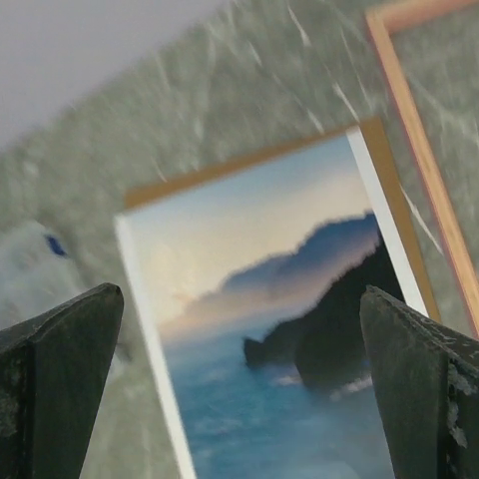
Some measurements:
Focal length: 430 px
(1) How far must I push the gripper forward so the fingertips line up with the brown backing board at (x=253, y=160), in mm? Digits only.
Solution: 296
